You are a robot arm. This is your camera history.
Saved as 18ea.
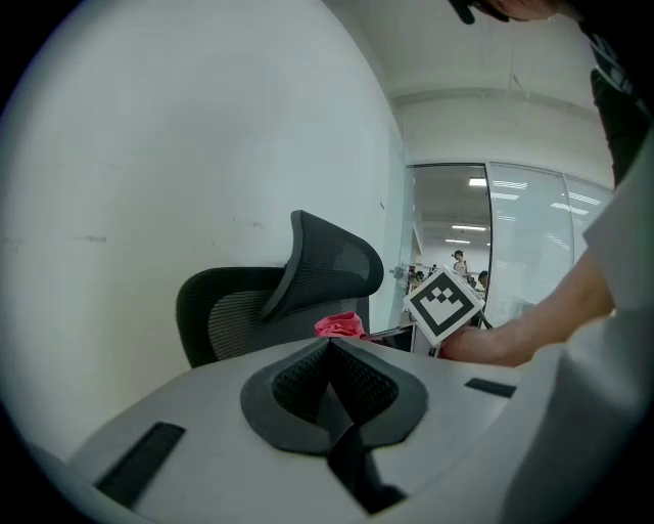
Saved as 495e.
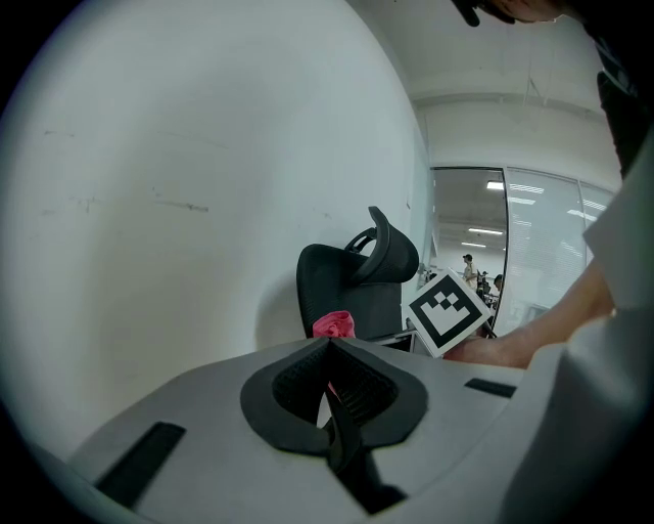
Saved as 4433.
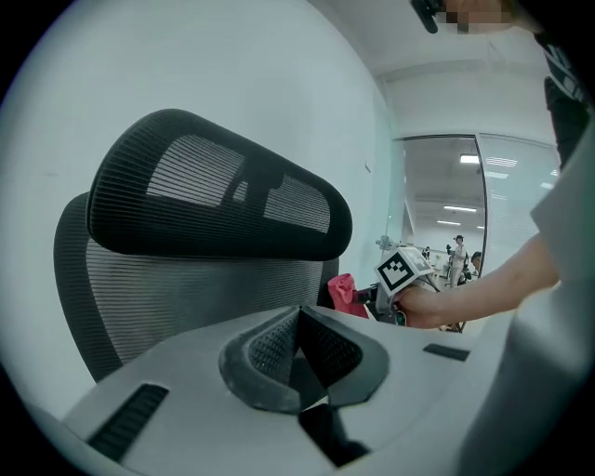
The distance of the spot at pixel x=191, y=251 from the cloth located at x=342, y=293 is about 306 millimeters.
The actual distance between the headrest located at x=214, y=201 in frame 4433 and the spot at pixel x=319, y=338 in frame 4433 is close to 167 millimeters.
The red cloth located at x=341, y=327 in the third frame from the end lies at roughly 227 millimeters from the camera.
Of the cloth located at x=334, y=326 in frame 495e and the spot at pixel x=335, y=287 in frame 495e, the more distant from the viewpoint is the spot at pixel x=335, y=287 in frame 495e.
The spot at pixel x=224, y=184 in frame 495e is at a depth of 198 millimeters.
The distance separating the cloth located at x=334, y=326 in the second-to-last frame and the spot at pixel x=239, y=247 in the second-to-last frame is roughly 196 millimeters.
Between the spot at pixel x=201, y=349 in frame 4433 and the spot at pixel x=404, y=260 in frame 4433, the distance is 270 millimeters.
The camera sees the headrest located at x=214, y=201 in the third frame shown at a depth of 144 millimeters.
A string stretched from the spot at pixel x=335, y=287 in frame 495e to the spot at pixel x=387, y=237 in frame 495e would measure 138 millimeters.
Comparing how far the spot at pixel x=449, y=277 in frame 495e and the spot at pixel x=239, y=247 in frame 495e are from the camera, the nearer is the spot at pixel x=449, y=277 in frame 495e.
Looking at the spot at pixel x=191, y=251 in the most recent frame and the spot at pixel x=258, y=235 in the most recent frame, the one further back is the spot at pixel x=258, y=235 in the most recent frame.
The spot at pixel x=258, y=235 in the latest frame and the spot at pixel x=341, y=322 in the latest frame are 156 millimeters apart.
